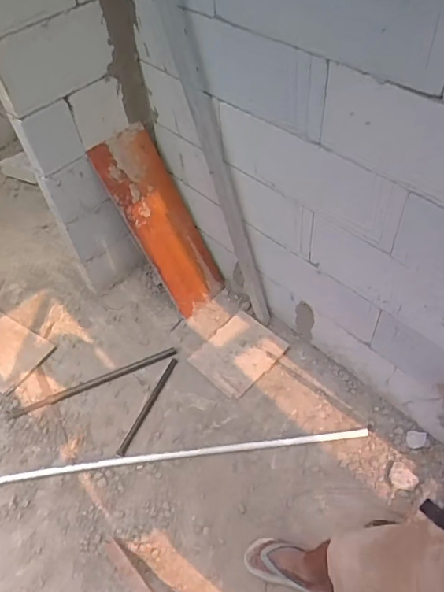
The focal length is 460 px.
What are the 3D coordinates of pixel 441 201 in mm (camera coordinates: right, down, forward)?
(443, -190, 935)

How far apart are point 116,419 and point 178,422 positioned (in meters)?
0.21

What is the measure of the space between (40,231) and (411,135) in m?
1.69

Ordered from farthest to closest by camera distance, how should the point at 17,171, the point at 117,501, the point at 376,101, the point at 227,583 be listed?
the point at 17,171 → the point at 117,501 → the point at 227,583 → the point at 376,101

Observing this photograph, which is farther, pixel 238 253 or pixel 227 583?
pixel 238 253

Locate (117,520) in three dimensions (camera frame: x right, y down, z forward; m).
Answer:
(-0.303, 0.653, 1.345)

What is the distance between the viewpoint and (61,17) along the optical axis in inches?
44.21

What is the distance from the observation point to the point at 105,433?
1502mm

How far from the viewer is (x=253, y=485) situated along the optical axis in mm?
1368

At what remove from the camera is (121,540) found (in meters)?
1.29

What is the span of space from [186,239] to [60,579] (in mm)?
1098

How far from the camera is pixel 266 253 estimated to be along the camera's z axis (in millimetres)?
1506

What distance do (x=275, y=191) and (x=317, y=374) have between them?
2.126 ft

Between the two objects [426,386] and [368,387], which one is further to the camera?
[368,387]

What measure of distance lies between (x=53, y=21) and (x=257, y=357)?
1.15 meters

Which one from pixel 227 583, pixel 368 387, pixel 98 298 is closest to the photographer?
pixel 227 583

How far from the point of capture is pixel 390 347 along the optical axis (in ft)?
4.36

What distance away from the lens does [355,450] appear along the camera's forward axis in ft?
4.66

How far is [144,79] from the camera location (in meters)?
1.41

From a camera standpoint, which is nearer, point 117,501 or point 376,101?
point 376,101

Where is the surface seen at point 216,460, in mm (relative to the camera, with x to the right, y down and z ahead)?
(-16, 505, 1416)

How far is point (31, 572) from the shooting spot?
50.07 inches

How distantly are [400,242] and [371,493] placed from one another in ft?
2.40
